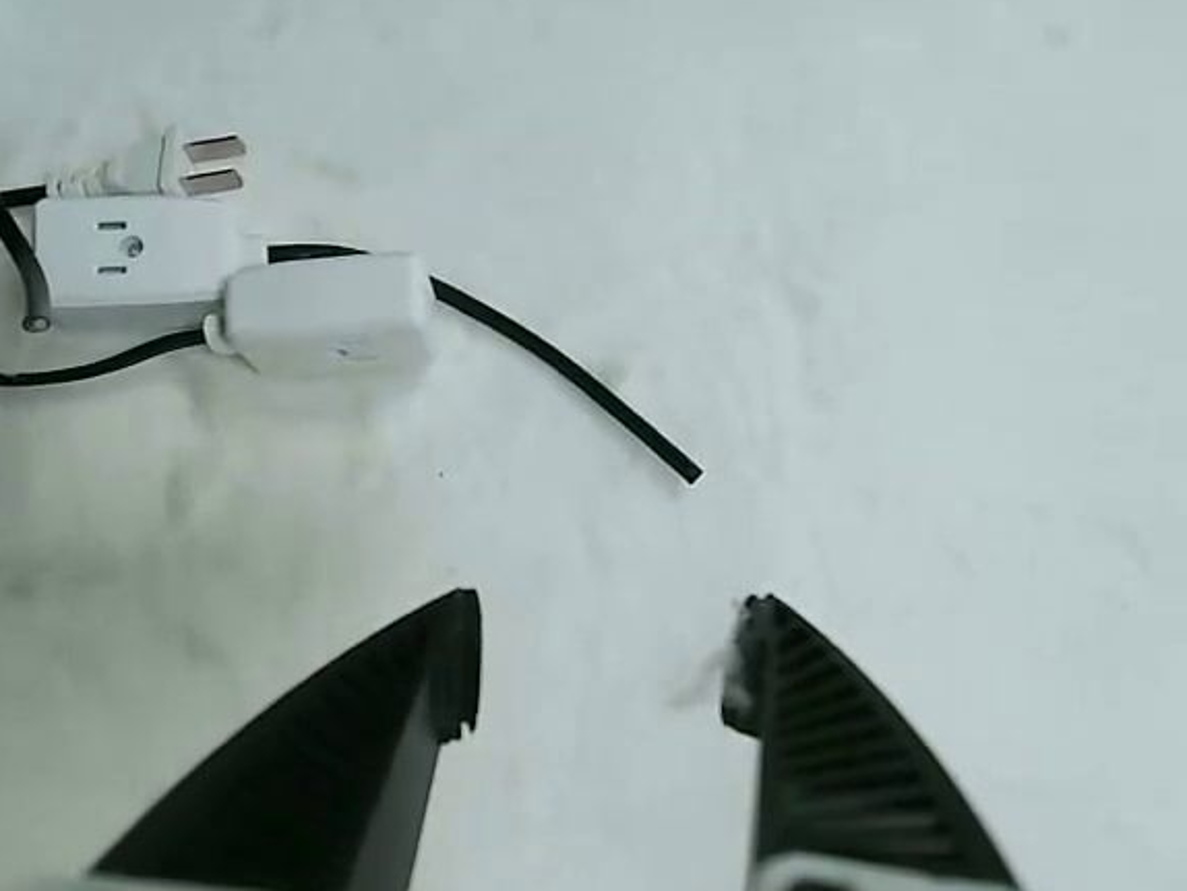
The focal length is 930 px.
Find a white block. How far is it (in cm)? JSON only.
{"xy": [329, 319], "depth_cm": 21.9}
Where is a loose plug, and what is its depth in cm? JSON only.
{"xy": [176, 160], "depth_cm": 23.3}
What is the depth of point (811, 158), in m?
0.258
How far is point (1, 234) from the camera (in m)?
0.232
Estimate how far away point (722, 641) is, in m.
0.233
